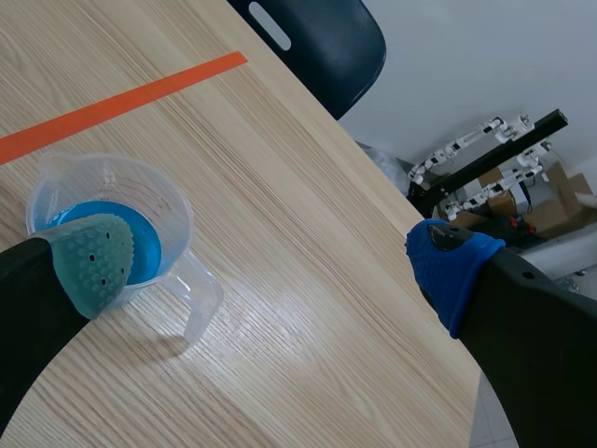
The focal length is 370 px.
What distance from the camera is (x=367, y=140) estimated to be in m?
1.748

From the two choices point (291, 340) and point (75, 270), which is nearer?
point (75, 270)

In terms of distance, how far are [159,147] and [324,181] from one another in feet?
0.697

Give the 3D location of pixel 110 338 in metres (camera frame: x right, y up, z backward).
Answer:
(-0.146, -0.088, -0.272)

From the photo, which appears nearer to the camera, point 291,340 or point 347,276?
point 291,340

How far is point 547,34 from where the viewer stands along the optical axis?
4.235ft

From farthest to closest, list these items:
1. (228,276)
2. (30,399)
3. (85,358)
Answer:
(228,276) → (85,358) → (30,399)

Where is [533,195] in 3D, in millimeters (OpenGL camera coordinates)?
(1349, 156, -2132)

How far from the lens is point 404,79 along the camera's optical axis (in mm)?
1437

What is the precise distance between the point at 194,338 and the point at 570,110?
1978mm

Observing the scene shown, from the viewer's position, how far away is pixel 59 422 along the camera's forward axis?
236 mm

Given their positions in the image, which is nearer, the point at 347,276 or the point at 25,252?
the point at 25,252

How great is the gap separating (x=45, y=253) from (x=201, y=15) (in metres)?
0.506

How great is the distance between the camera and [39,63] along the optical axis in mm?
330

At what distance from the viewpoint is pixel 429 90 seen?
4.893 feet

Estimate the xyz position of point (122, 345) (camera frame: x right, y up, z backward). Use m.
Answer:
(-0.138, -0.094, -0.274)

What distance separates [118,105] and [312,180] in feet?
0.777

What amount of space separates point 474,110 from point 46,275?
5.942 ft

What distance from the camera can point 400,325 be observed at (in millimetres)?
457

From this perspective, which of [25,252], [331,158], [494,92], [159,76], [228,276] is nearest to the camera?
[25,252]

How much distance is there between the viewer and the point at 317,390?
0.352 m

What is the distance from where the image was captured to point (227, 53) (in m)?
0.486

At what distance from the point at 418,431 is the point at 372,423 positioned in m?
0.069
